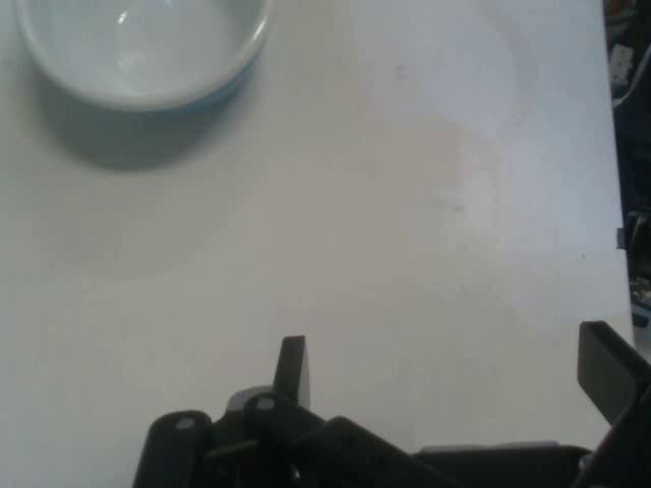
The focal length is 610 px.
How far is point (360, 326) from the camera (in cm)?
36.9
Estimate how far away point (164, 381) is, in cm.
36.7
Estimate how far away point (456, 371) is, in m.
0.36
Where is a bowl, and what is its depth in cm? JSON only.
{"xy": [142, 46], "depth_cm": 38.3}
